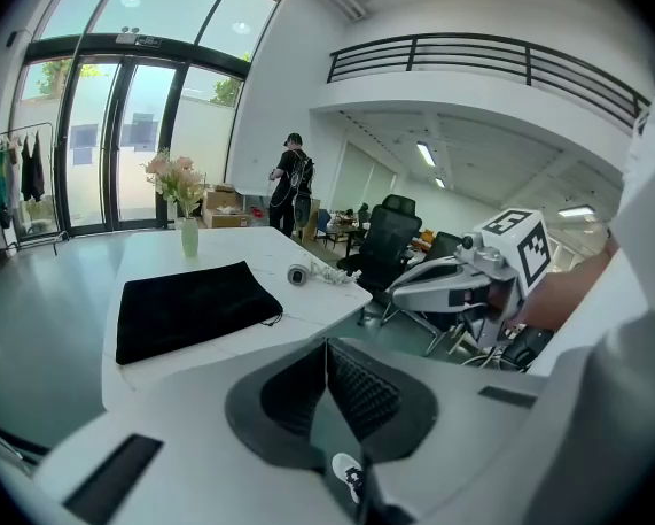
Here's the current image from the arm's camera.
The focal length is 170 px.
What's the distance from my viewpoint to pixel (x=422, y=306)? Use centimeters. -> 16.2 centimeters
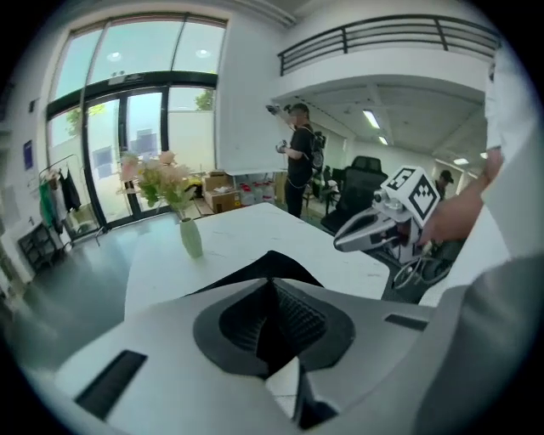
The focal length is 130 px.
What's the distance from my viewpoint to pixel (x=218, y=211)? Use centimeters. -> 194.4 centimeters
